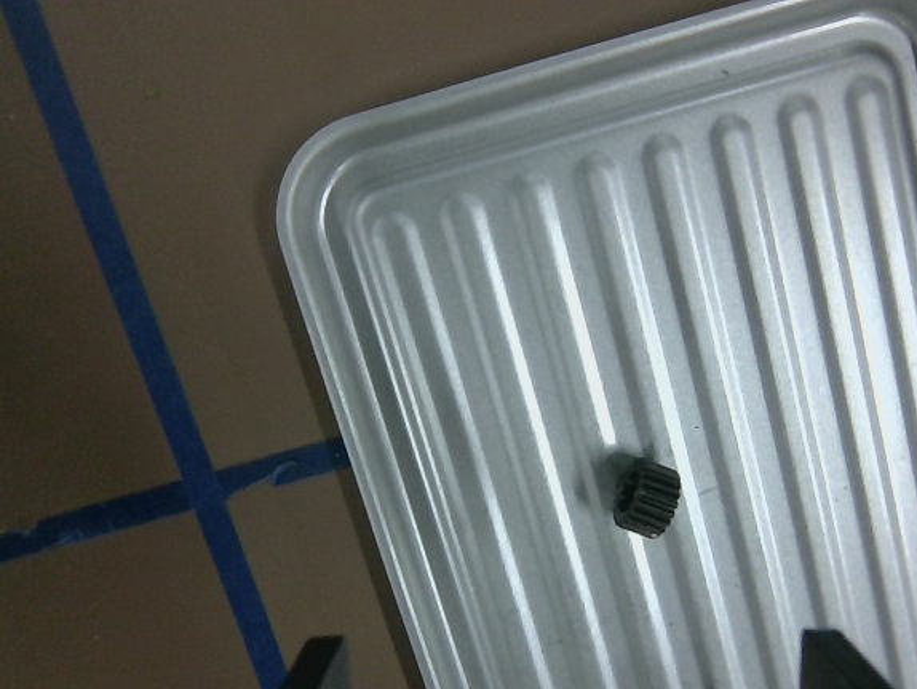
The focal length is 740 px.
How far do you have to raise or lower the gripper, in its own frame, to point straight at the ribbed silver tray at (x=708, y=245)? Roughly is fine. Up 9 centimeters
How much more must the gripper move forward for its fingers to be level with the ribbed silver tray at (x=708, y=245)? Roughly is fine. Roughly 7 centimeters
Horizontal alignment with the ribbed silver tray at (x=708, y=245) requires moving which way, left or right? Right
